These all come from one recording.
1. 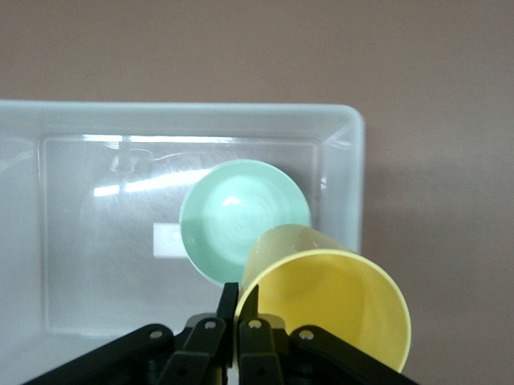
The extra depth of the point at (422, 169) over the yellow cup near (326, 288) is 12.4 centimetres.
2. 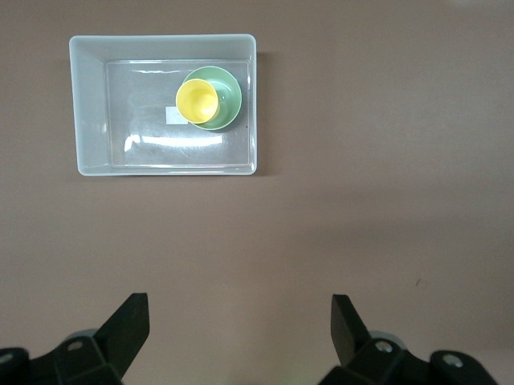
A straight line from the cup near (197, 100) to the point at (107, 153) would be 23.8 centimetres long.
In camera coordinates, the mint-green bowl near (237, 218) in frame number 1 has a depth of 32.2 centimetres.
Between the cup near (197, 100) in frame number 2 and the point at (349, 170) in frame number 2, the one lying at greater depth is the point at (349, 170) in frame number 2.
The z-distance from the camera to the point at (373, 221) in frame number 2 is 66.1 centimetres.
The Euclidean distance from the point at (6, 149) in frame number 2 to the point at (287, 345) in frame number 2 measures 73.1 centimetres.
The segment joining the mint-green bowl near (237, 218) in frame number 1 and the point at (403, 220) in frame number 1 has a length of 17.3 centimetres.
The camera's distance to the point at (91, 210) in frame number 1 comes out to 32.5 centimetres.
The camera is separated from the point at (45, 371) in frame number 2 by 10.0 centimetres.
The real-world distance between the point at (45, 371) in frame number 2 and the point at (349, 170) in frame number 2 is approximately 61.6 centimetres.
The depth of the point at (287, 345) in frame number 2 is 69.3 centimetres.
